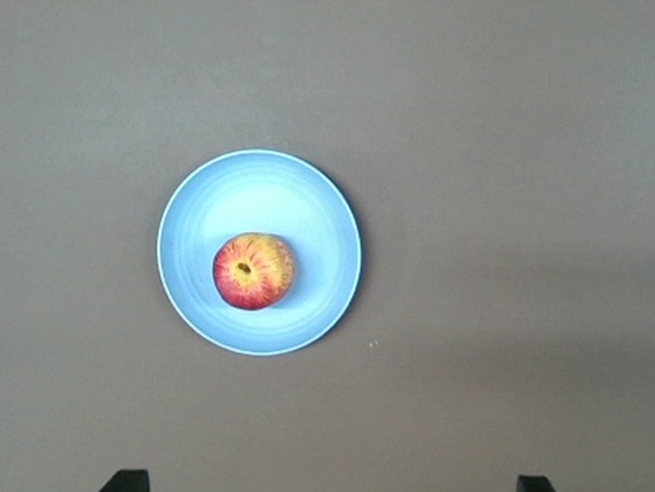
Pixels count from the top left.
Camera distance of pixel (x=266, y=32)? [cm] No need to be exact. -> 61 cm
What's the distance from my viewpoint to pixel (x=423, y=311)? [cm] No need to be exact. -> 61 cm
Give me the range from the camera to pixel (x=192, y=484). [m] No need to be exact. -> 0.66 m
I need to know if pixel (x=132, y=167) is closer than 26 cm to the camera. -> no
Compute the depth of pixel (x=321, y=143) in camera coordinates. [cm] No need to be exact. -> 61 cm
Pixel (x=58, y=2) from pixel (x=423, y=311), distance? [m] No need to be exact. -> 0.47 m
